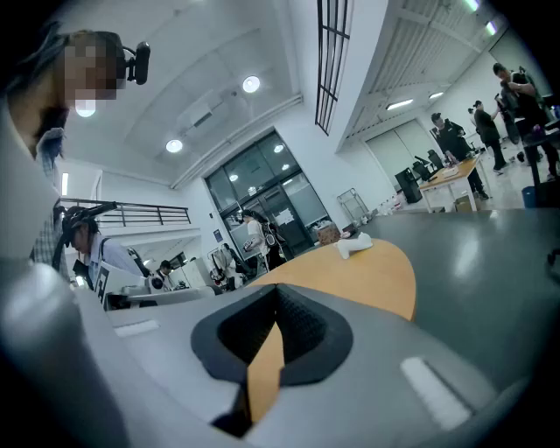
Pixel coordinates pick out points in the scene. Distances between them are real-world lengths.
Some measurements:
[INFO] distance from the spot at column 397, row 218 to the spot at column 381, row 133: 334 cm
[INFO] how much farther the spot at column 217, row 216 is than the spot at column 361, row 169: 94 cm
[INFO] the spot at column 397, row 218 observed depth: 252 cm
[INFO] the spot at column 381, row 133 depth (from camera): 351 cm
